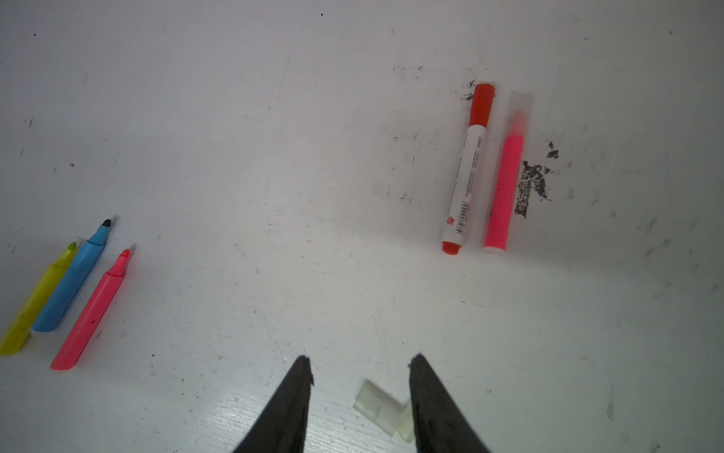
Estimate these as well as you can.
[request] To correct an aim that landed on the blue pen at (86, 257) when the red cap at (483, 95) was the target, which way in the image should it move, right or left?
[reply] right
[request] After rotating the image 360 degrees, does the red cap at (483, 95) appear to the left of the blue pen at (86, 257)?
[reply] no
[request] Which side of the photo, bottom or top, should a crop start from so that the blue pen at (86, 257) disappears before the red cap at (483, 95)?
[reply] bottom
